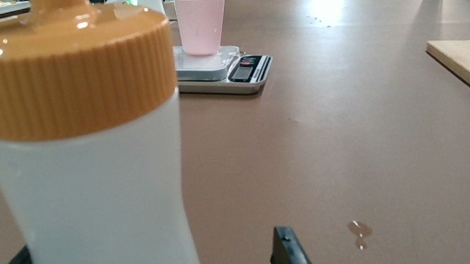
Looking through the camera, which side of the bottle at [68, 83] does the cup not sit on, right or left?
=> left
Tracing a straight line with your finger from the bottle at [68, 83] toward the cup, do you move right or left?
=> right
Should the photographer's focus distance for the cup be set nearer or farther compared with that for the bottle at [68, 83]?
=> farther
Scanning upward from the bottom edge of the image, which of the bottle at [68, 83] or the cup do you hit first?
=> the bottle
